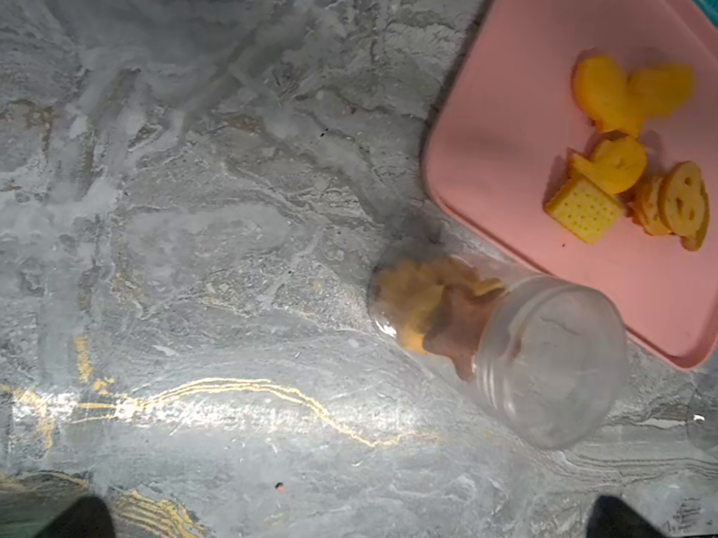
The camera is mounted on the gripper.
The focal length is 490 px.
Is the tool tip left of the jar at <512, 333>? Yep.
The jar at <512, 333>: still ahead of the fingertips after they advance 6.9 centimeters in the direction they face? Yep.
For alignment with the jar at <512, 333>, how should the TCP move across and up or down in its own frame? 6.3 centimeters to the right, then 2.6 centimeters down.
